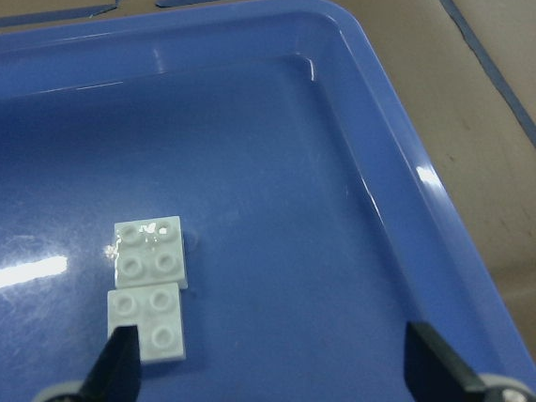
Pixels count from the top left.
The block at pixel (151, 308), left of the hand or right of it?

left

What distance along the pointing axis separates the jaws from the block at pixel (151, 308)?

3.5 cm

